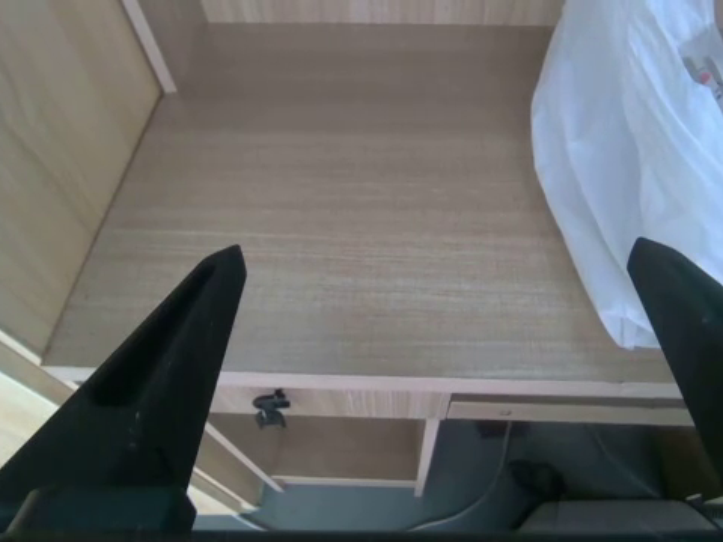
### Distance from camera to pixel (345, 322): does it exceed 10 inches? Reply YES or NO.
YES

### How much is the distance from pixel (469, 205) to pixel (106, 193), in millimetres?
approximately 316 millimetres

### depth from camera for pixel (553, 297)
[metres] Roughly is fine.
approximately 0.38 metres

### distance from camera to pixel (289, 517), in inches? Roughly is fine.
approximately 36 inches

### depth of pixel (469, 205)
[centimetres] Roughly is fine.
approximately 44 centimetres

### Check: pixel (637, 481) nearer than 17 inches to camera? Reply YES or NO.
NO

